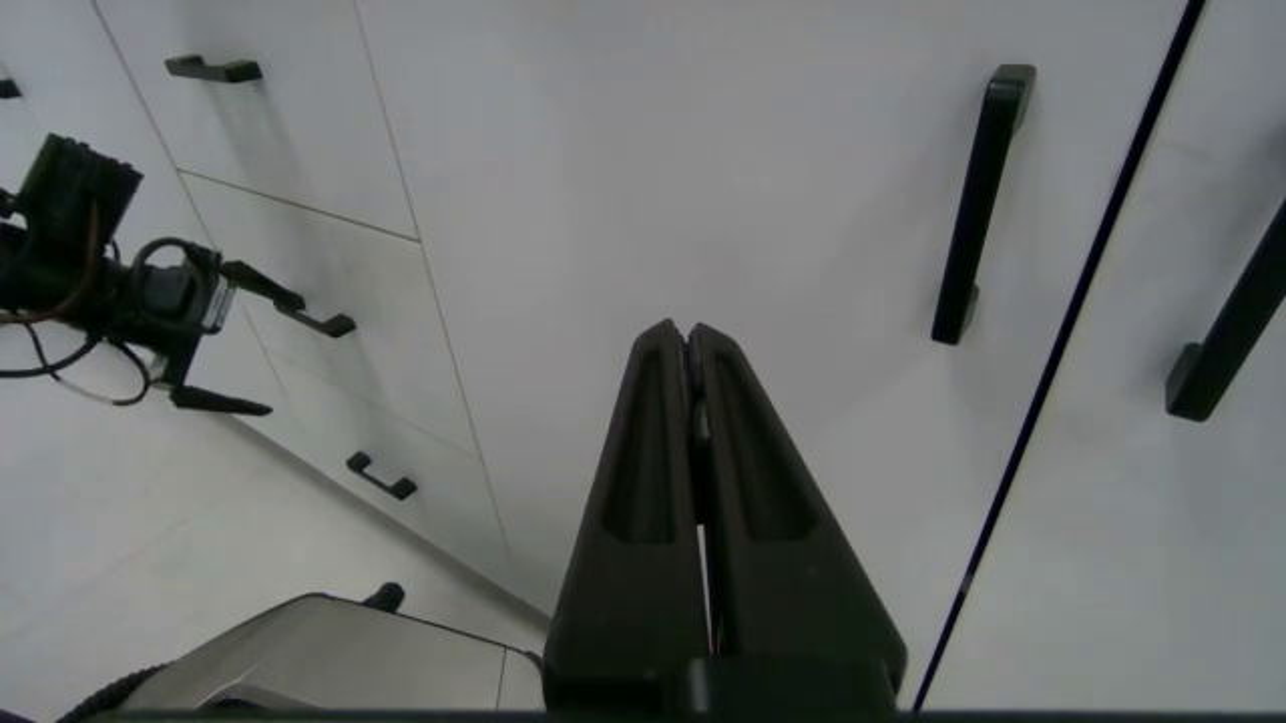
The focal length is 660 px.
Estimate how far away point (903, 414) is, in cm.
31.5
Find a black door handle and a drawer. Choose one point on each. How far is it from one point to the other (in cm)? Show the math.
Black door handle: pixel (1011, 83), depth: about 20.0 cm
Drawer: pixel (284, 133), depth: about 49.7 cm
Gap across the image: about 39.5 cm
Depth gap = 49.7 - 20.0 = 29.7 cm
Total distance = sqrt(gap across the image^2 + depth gap^2) = sqrt(39.5^2 + 29.7^2) = 49.4 cm
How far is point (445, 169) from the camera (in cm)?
40.8
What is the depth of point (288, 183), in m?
0.534
